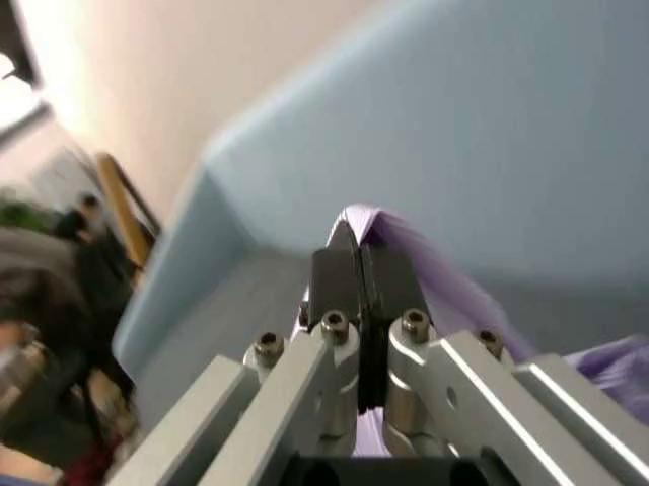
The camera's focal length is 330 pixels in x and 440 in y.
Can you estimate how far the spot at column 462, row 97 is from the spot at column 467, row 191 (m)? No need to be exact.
0.13 metres
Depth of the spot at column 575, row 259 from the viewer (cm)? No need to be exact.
50 centimetres
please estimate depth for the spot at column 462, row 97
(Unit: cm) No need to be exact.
49 centimetres
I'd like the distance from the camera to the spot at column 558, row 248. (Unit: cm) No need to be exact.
51 centimetres
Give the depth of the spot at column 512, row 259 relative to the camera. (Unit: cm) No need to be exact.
58 centimetres
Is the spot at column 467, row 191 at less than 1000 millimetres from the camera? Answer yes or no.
yes
